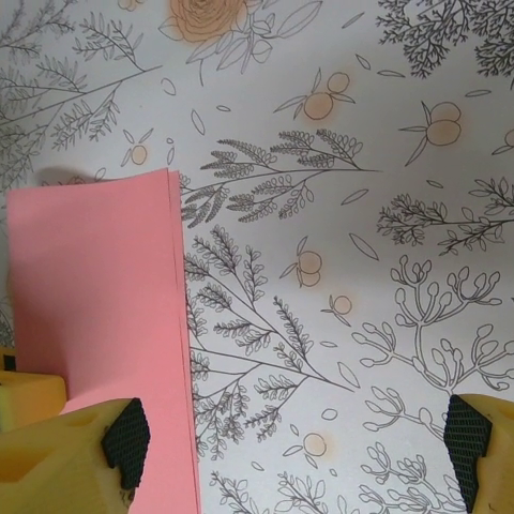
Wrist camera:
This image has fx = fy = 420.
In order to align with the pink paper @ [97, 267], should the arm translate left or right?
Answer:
Left
